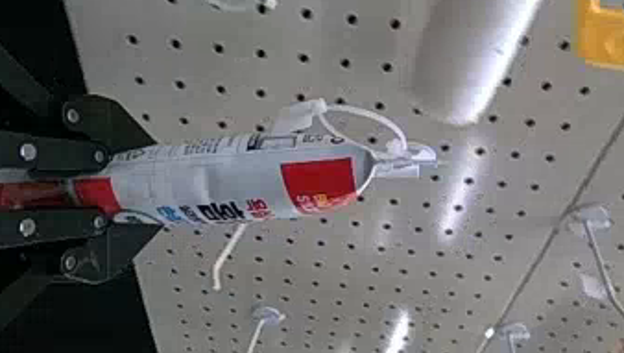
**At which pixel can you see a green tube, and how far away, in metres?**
There isn't a green tube in this view.

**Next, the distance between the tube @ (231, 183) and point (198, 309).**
About 0.378 m, straight-line.

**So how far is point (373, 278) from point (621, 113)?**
Around 0.254 m.

